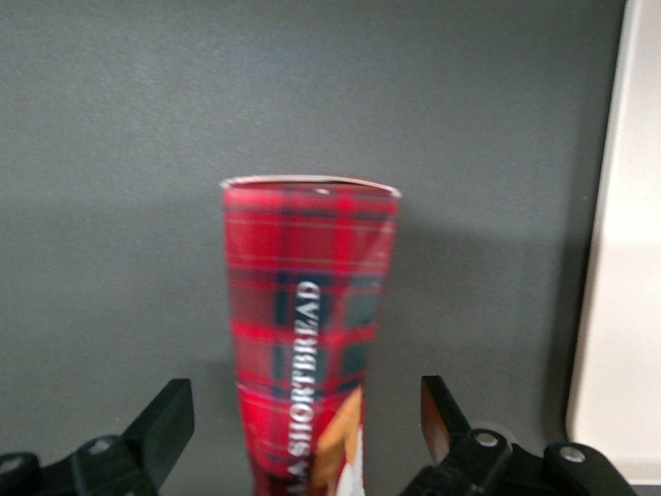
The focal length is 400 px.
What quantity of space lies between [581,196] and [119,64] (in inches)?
8.98

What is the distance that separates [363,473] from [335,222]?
0.182 meters

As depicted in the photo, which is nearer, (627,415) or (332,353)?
(332,353)

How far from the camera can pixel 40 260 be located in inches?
7.58

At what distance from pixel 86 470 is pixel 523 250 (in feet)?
0.640

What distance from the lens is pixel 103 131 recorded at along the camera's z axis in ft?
0.604

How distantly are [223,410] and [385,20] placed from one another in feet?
0.679

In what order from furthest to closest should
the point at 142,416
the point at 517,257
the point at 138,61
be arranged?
the point at 517,257 → the point at 138,61 → the point at 142,416

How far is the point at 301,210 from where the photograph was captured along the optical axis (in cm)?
8.8

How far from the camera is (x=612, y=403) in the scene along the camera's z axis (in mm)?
215

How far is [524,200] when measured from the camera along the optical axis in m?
0.197

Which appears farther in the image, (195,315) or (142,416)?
(195,315)

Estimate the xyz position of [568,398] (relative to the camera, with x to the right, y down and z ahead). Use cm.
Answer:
(12.8, 7.9, 21.6)

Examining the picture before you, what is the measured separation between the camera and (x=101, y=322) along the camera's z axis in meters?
0.199

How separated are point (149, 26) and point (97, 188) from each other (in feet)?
0.253

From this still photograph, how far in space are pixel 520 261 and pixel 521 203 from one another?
3.0 centimetres

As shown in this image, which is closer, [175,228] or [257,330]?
[257,330]

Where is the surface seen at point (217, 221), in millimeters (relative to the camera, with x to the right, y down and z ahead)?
(-56, -15, 193)

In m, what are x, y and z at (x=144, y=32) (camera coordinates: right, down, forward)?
(-0.085, -0.099, 0.178)

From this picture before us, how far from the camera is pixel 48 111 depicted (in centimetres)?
18.2

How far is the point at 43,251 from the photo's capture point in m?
0.192

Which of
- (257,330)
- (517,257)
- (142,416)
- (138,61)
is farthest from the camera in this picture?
(517,257)

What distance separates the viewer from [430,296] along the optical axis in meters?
0.203
